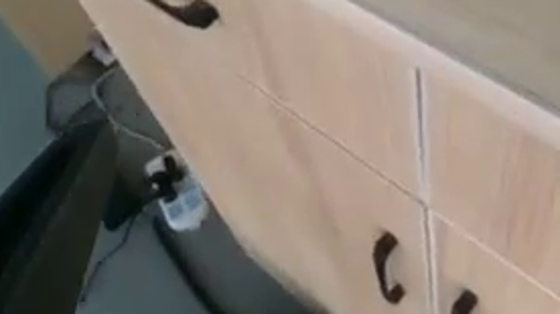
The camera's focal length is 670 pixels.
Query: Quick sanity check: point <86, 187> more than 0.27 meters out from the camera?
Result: Nope
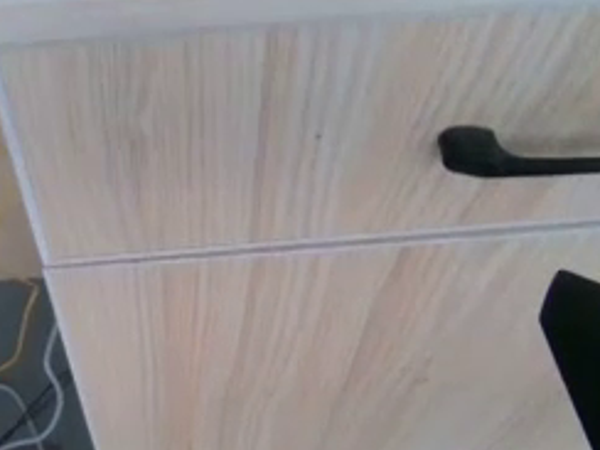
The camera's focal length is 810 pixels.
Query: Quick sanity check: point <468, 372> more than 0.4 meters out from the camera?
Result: Yep
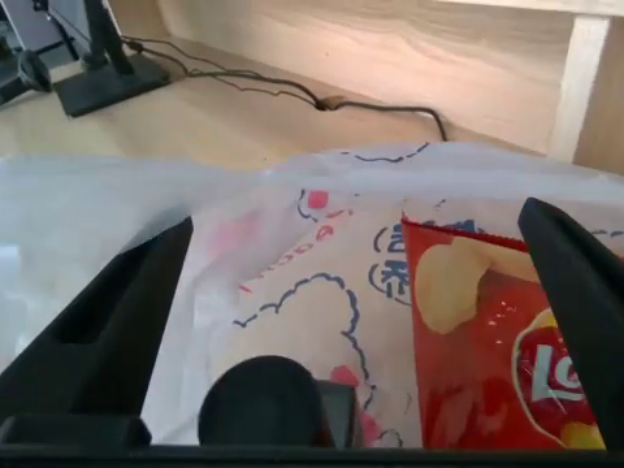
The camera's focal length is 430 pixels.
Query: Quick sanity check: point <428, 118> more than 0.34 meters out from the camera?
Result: Yep
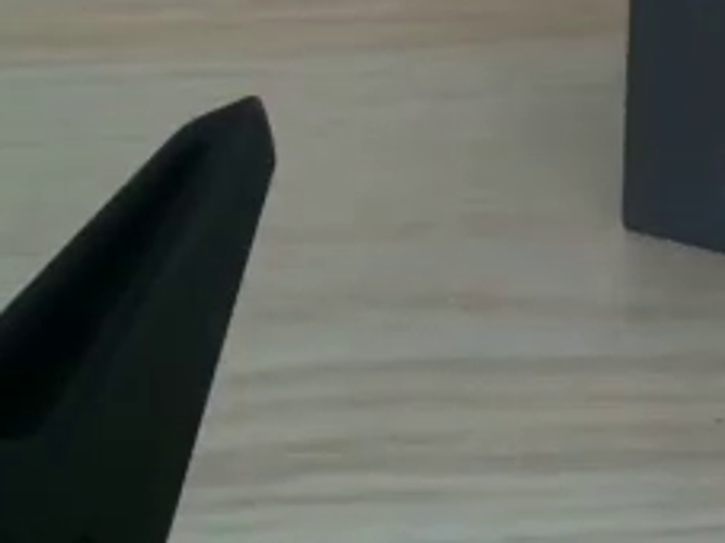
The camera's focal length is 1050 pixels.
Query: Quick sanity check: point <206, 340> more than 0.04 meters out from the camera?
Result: Yep
